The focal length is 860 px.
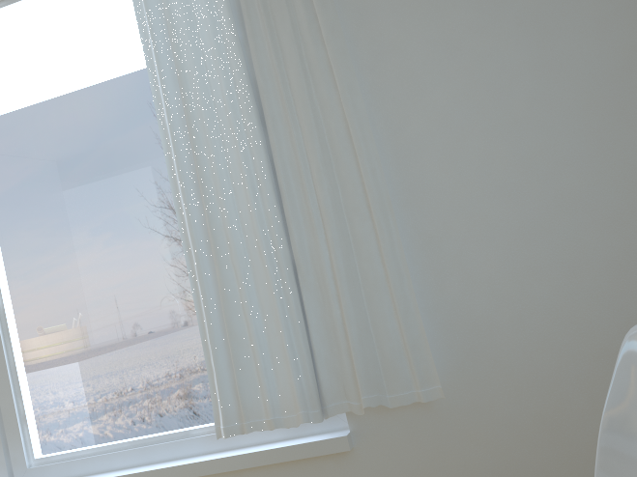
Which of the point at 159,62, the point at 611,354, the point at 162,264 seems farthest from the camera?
the point at 162,264

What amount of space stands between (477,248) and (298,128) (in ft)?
2.29

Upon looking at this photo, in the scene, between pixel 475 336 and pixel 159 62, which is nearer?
pixel 475 336

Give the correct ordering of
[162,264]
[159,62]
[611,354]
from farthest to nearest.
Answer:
[162,264], [159,62], [611,354]

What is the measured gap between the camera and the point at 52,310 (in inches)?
128

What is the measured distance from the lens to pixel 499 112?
2724mm

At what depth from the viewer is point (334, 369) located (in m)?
2.79

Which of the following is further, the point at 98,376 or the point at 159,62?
the point at 98,376

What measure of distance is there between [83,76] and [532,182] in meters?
1.69

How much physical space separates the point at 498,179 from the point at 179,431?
1.45 meters

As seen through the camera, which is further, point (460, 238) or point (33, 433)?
point (33, 433)

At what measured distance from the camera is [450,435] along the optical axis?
9.15 ft

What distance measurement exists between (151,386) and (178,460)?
28cm

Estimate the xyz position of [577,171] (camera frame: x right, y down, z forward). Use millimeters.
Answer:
(798, -209, 2671)

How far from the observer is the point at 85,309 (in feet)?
10.5

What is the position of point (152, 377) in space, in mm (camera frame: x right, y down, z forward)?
(-612, 509, 3149)

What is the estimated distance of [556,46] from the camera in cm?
268

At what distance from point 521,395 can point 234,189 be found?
113 cm

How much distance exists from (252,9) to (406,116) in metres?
0.64

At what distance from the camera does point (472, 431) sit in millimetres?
2770

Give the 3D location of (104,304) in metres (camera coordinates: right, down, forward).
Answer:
(-0.80, 0.25, 3.19)

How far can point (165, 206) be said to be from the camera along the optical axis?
3.12 m

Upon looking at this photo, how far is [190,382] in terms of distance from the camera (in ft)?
10.2
